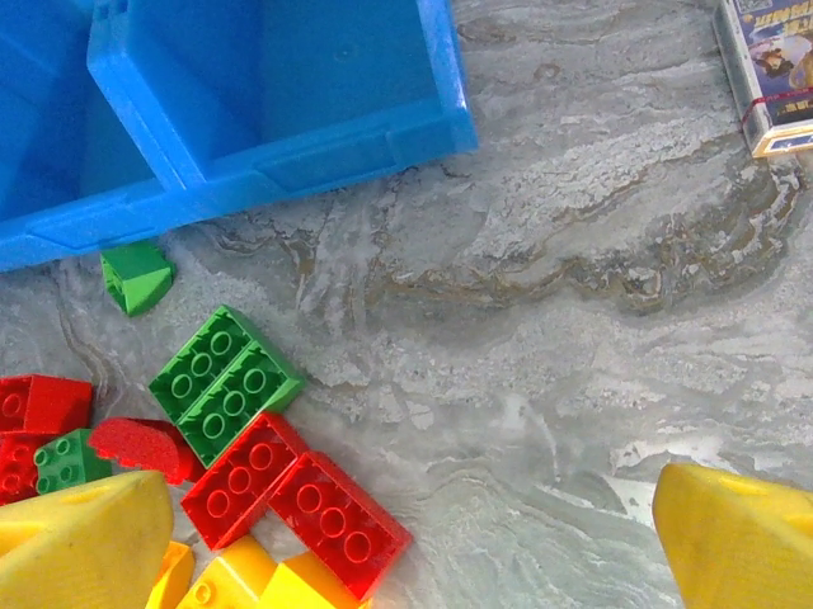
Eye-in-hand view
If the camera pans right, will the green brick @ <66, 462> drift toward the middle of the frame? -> No
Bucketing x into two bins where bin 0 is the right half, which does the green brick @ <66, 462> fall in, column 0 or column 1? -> Column 1
